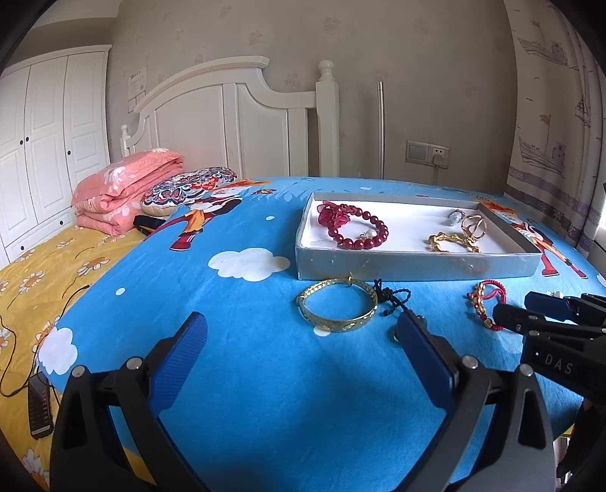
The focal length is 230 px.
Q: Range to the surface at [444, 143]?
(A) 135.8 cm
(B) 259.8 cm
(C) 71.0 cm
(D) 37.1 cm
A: (C)
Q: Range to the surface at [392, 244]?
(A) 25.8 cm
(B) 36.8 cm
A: (A)
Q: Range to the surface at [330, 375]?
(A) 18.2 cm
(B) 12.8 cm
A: (B)
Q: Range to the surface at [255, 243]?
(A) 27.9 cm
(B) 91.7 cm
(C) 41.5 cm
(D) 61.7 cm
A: (A)
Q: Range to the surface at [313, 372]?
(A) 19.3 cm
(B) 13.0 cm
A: (B)
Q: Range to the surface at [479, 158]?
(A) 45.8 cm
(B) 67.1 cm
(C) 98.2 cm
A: (B)
